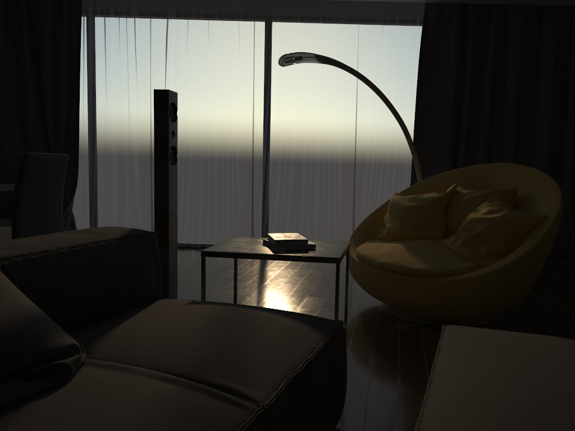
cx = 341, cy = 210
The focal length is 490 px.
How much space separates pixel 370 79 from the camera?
17.2 feet

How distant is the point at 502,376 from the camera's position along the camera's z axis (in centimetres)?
126

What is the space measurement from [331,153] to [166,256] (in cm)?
317

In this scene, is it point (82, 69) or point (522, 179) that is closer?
point (522, 179)

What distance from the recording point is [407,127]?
5.26 metres

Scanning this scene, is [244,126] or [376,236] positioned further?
[244,126]

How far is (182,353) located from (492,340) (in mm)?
929

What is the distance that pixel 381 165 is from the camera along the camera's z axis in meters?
5.29

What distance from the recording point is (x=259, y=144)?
530 cm

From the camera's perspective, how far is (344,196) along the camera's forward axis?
210 inches

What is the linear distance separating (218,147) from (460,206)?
9.76ft

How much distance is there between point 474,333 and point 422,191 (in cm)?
231

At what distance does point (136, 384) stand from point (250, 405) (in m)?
0.26

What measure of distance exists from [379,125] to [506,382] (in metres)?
4.25

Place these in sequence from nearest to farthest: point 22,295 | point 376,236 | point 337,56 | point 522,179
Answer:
point 22,295 < point 522,179 < point 376,236 < point 337,56

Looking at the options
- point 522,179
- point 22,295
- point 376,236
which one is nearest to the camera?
point 22,295

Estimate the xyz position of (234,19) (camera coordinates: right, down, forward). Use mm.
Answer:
(-1108, -1989, 5135)

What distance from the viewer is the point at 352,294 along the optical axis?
3.64 meters

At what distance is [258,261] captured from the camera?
15.7 feet

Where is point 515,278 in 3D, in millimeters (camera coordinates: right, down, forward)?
(925, 359, 2628)

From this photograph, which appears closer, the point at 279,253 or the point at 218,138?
the point at 279,253

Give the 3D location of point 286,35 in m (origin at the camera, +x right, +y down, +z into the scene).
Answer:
(-0.58, -1.85, 5.21)

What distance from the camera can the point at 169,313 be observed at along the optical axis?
5.37ft
